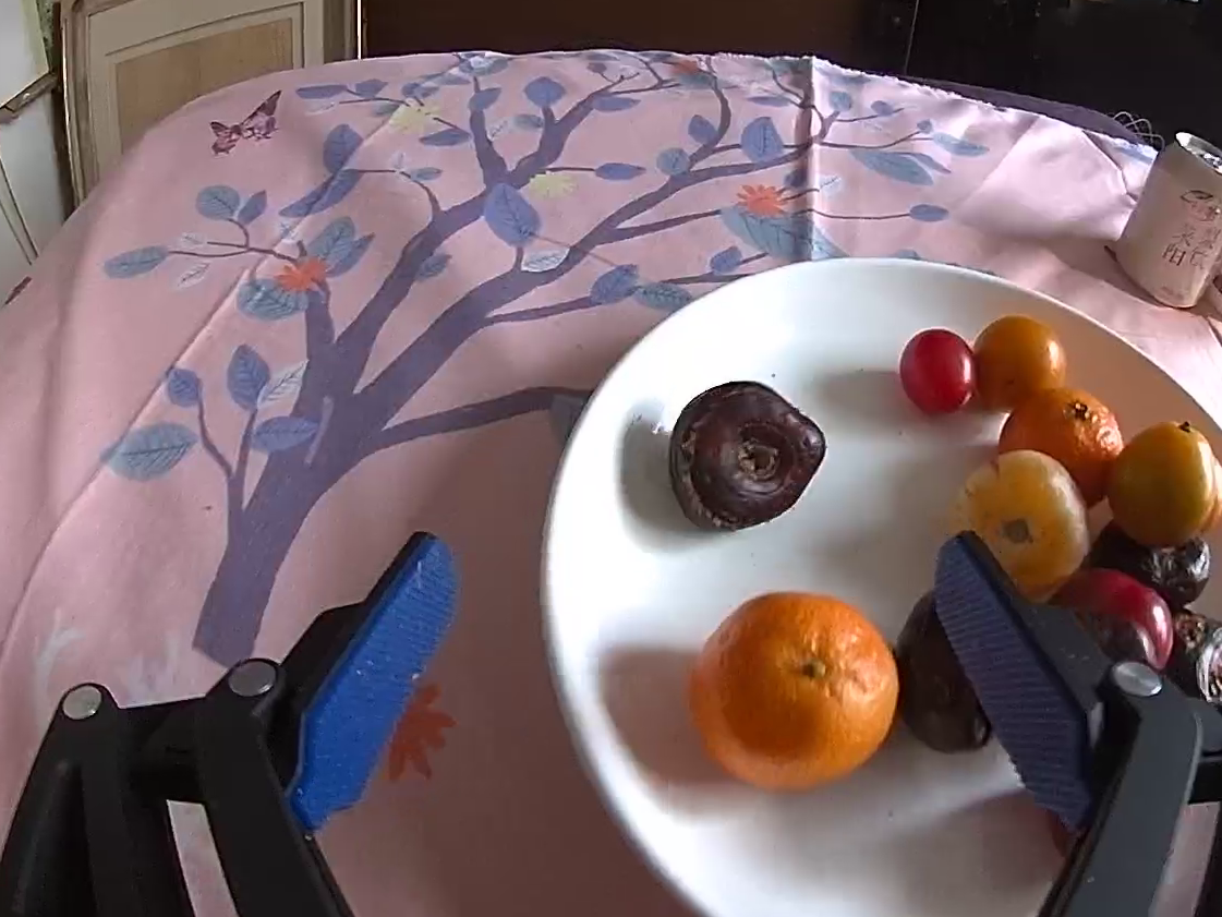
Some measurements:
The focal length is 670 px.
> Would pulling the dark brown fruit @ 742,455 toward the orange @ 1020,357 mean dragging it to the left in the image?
no
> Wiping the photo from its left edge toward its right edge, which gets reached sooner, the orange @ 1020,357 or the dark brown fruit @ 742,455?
the dark brown fruit
